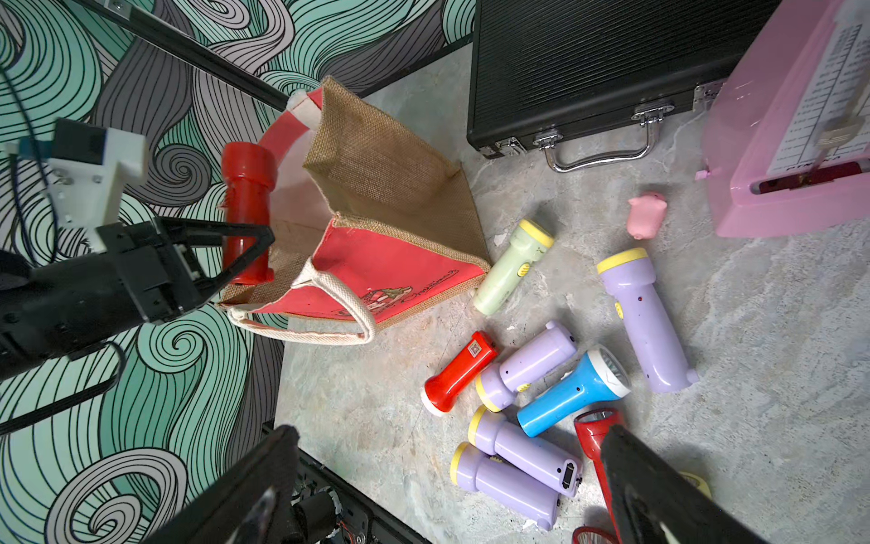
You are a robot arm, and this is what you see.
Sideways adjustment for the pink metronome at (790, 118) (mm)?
Maybe 196 mm to the right.
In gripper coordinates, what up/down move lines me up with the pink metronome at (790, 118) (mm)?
Shift 82 mm up.
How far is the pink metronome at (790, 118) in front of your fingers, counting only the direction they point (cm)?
13.0 cm forward.
